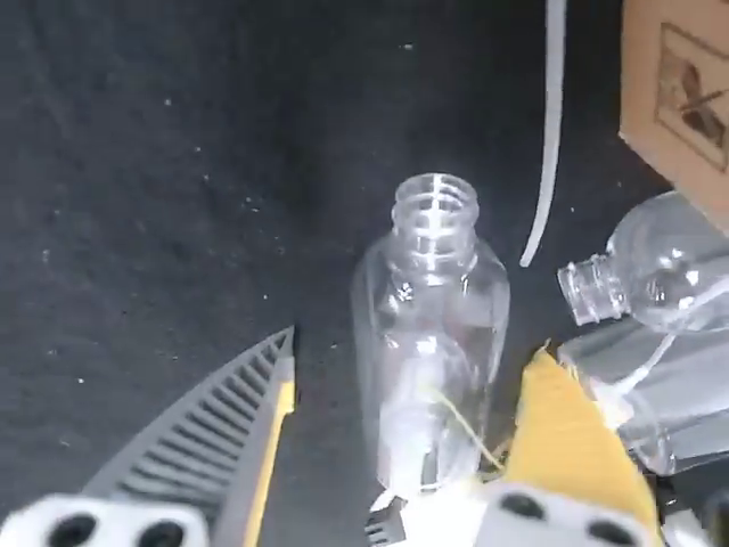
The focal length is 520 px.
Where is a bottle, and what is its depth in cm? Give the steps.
Pixel: (662, 272)
Endpoints: (643, 203), (643, 323)
Size in pixels = 323 - 203 = 120 px
Actual size ≈ 3.5 cm
Distance = focal length × actual size / size in pixels = 520 × 3.5 / 120 = 15.2 cm
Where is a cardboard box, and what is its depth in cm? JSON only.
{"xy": [674, 116], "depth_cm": 10.9}
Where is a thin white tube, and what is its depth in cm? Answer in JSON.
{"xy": [558, 22], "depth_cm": 11.5}
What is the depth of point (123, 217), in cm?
12.9
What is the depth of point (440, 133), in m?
0.129
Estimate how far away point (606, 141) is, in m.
0.139
